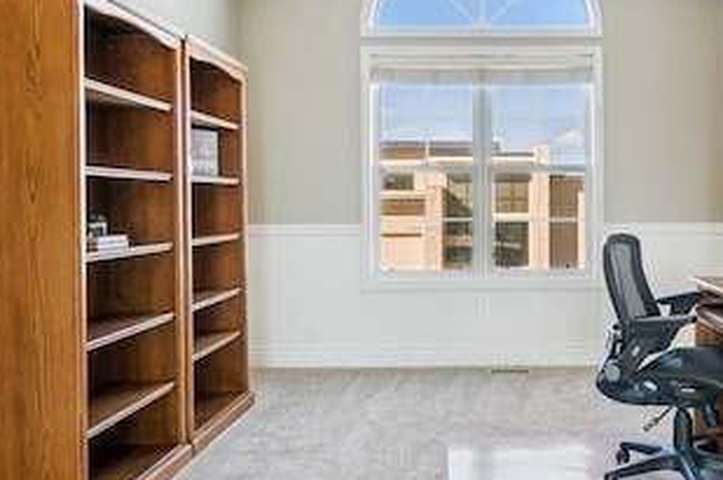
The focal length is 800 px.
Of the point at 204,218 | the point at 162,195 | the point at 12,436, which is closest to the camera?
the point at 12,436

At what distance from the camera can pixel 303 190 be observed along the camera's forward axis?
5810mm

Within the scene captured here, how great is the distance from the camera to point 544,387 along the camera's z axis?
4.93 meters

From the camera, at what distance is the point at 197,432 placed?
4126 millimetres

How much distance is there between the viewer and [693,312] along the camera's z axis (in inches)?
133

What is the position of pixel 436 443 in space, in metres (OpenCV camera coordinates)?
(0.38, 0.99, 3.94)

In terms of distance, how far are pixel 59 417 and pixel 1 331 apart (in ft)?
1.17

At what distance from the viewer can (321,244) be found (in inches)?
229

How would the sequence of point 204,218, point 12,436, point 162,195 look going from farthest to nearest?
1. point 204,218
2. point 162,195
3. point 12,436

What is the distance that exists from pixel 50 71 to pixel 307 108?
2.89m

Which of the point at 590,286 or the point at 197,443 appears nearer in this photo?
the point at 197,443

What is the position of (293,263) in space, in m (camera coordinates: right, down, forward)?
(-0.45, 0.16, 5.84)

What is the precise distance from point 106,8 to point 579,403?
124 inches

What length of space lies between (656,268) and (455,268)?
145 centimetres

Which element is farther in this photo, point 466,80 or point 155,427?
point 466,80

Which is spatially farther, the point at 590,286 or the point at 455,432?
the point at 590,286

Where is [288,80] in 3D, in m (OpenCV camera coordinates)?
(-0.48, -1.13, 5.79)

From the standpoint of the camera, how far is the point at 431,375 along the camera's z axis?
17.7 feet

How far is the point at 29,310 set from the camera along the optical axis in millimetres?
3017

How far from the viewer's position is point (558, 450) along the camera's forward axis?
12.2 ft

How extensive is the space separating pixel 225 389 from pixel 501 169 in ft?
7.82

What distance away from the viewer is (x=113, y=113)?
13.0 ft

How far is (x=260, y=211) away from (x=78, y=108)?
2.91 meters
